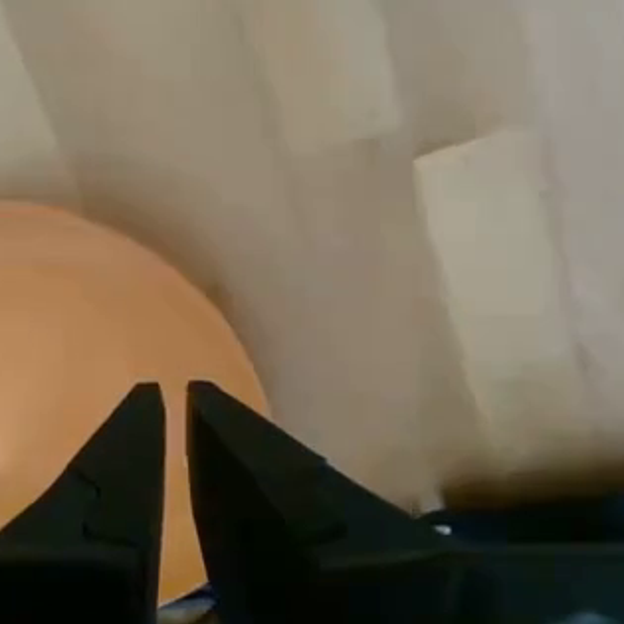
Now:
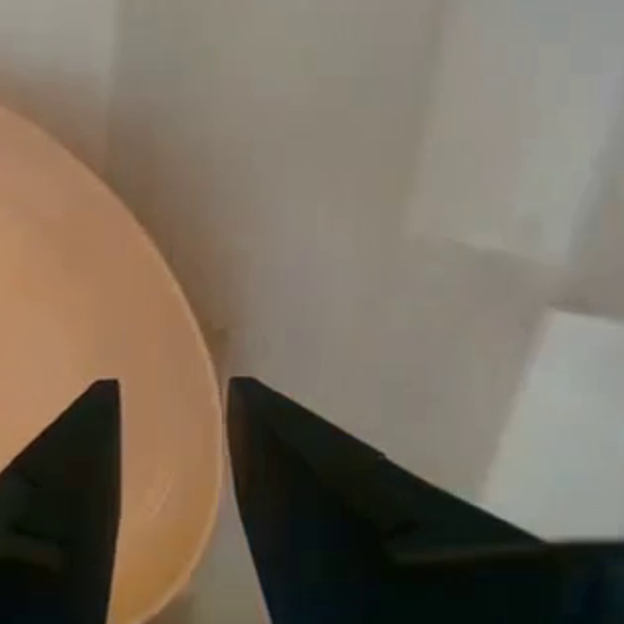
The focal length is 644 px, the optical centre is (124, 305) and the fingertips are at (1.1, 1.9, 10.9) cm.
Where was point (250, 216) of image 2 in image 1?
[199, 200]
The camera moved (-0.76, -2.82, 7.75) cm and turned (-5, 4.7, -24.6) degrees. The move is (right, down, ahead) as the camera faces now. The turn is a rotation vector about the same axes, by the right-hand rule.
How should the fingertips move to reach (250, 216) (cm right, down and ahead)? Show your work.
Match in image 1: (199, 200)
Lens distortion: small
Corrected for the turn = (199, 200) rotated by (5, -4.7, 24.6) degrees = (197, 174)
Parallax in x = 197 - 250 = -53 px
Pixels from centre = 197 - 124 = 73 px
Depth = (focal length · move right - pixels from centre · move ahead) / parallax = (644 · (-0.76) - 73 · 7.75) / (-53) = (-489.44 - 565.75) / (-53) = -1055.19 / (-53) = 19.9 cm
Right of the camera = (x - centre x) · depth / focal length = (250 - 124) · 19.9 / 644 = 3.9 cm
Down from the camera = (y - centre y) · depth / focal length = (216 - 305) · 19.9 / 644 = -2.8 cm
Offset = (right, down, depth) - fingertips = (3.9, -2.8, 19.9) - (1.1, 1.9, 10.9) = (2.8, -4.7, 9.0) cm
Between the fingers? no
